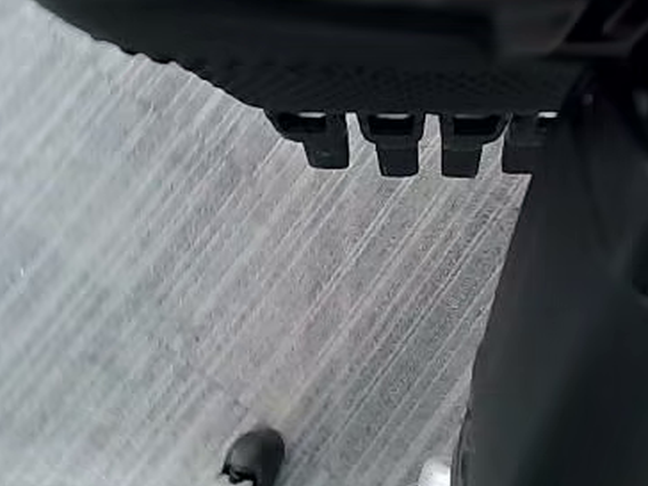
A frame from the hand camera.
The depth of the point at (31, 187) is 80 centimetres.
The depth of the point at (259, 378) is 66 centimetres.
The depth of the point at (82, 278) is 75 centimetres.
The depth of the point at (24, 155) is 82 centimetres.
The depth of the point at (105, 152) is 79 centimetres.
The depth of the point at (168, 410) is 68 centimetres.
